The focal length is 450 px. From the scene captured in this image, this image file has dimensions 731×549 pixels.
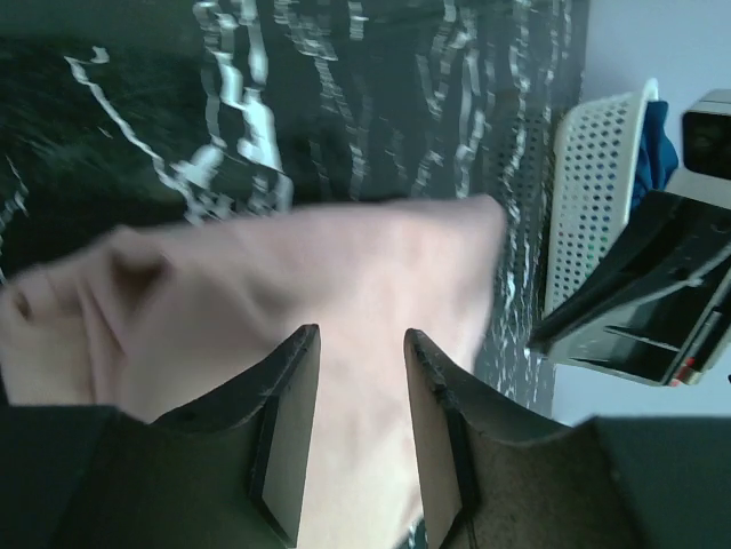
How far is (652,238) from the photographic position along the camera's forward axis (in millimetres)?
249

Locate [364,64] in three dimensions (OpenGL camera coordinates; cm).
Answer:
(-0.1, 10.8, -22.3)

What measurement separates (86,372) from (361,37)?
0.188 meters

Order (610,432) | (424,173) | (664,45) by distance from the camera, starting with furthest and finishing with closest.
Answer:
(664,45) → (424,173) → (610,432)

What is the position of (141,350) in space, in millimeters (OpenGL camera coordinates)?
(-70, -22, -136)

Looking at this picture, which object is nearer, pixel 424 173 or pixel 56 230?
pixel 56 230

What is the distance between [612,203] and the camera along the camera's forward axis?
0.485 m

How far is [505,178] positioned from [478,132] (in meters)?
0.080

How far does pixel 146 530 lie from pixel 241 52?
0.541 ft

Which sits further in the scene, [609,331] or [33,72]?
[609,331]

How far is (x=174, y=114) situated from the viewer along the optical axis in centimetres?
14.8

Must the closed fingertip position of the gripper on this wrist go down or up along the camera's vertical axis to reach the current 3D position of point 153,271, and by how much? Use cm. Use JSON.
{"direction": "up", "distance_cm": 2.1}

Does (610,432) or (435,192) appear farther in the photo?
(435,192)

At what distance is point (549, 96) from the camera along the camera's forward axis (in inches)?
19.10

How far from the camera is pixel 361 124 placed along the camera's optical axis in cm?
22.8

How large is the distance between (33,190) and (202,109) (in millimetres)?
60

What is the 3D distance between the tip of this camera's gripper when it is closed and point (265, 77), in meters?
0.109

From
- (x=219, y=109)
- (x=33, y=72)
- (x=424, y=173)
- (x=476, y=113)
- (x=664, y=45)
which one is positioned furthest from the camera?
(x=664, y=45)

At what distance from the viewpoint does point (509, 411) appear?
0.255 feet

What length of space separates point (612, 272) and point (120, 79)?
0.249 metres

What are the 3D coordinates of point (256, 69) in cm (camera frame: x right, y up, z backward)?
(-4.3, 8.1, -17.1)

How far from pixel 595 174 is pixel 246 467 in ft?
1.734

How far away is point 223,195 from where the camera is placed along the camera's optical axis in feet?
0.552

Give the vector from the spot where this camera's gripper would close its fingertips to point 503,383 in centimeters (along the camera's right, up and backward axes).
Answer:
(15.6, -10.0, -35.6)

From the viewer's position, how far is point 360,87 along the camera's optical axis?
0.730ft

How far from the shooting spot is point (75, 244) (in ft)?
0.425

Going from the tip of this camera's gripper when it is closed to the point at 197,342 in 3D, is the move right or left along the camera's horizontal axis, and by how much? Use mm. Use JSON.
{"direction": "left", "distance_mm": 55}
